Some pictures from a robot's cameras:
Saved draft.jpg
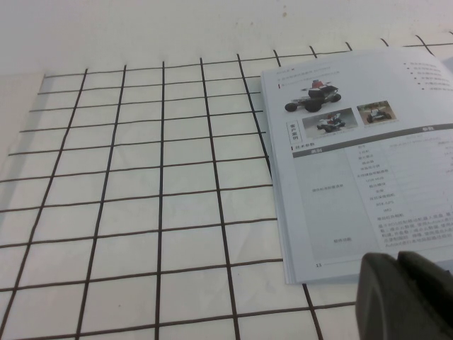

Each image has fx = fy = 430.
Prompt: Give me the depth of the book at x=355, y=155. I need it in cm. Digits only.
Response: 36.1

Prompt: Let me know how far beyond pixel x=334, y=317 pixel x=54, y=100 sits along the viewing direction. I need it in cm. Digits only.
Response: 22.1

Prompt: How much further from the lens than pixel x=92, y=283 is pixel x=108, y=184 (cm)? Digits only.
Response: 7.9

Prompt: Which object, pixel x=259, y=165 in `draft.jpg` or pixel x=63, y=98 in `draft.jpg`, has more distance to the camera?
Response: pixel x=63, y=98 in `draft.jpg`

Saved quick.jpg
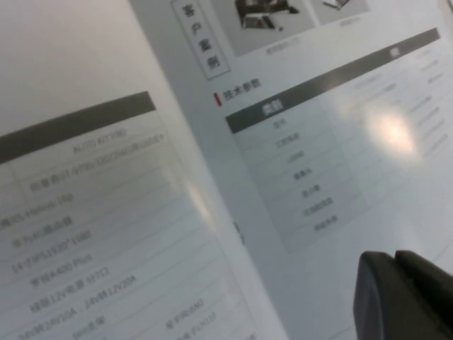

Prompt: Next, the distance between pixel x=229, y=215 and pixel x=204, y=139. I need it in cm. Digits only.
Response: 3.4

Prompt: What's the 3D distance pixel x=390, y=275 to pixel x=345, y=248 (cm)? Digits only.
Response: 11.4

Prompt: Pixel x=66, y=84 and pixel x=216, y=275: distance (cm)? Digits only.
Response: 9.4

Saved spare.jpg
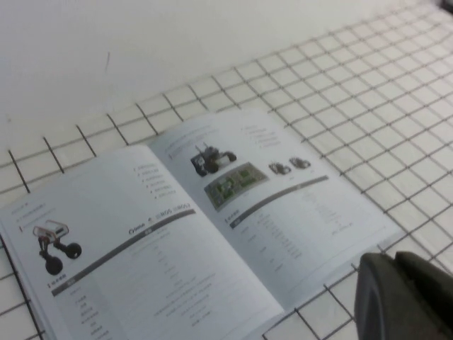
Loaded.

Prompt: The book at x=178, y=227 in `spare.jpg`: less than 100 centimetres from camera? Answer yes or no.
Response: Yes

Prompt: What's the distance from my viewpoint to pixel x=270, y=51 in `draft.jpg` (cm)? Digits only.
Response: 56.1

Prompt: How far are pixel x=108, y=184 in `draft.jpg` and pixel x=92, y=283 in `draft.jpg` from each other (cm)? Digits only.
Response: 10.5

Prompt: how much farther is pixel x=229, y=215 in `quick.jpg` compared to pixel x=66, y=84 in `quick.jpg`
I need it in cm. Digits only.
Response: 2.5

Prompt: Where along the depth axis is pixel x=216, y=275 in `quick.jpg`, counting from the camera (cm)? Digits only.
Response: 17.4

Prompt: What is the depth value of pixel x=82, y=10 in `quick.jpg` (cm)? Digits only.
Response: 16.5

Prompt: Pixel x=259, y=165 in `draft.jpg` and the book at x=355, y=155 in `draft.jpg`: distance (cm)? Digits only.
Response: 8.2

